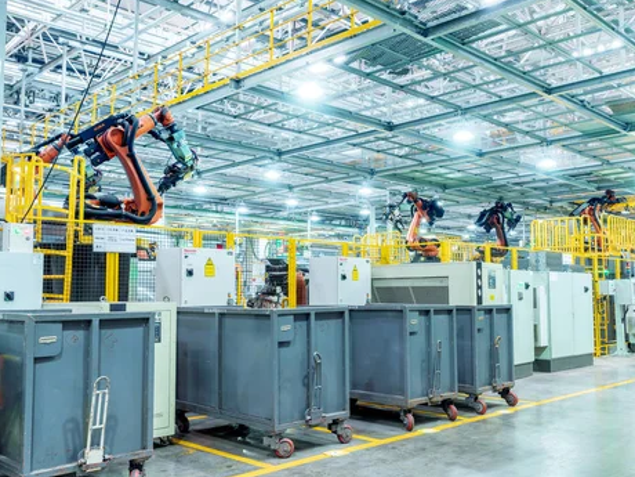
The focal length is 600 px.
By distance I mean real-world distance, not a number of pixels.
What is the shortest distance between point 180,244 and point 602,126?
10.8 meters

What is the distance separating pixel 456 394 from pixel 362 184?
570 inches

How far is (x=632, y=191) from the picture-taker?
2291 centimetres

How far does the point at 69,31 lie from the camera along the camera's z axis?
13325 millimetres

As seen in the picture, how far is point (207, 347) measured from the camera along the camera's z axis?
6.46m

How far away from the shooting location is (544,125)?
614 inches

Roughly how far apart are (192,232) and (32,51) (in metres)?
9.44

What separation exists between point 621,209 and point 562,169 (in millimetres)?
3840

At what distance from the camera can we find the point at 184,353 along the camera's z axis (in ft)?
22.4

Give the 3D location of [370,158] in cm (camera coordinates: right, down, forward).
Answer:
(168, -253, 1891)

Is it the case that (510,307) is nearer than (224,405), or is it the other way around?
(224,405)

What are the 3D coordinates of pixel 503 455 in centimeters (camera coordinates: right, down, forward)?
(179, 209, 569)

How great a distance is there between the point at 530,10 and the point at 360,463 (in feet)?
27.5

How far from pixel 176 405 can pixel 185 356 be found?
1.81ft

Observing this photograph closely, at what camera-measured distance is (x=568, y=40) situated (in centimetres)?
1052

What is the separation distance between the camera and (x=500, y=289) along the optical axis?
1025cm

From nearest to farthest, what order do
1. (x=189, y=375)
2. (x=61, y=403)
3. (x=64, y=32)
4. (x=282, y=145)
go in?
1. (x=61, y=403)
2. (x=189, y=375)
3. (x=64, y=32)
4. (x=282, y=145)

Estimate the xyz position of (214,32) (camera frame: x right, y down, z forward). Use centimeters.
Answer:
(-212, -424, 1247)

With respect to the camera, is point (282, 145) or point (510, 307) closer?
point (510, 307)

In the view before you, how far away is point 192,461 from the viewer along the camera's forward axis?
5.58m

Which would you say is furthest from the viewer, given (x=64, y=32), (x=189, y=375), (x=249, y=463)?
(x=64, y=32)

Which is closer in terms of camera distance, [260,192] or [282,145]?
[282,145]

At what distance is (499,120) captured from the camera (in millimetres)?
14439
